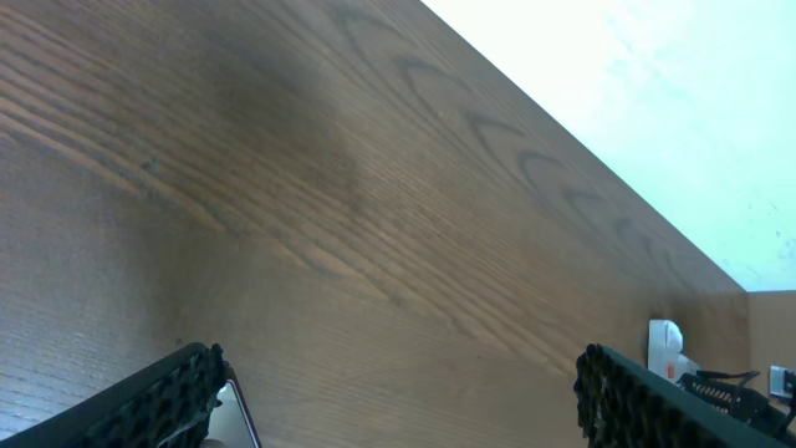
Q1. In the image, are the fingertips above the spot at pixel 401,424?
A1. yes

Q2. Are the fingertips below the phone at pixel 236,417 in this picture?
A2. no

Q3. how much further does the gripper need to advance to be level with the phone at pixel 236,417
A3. 13.3 centimetres

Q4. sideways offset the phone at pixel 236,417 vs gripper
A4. 12.1 centimetres to the left

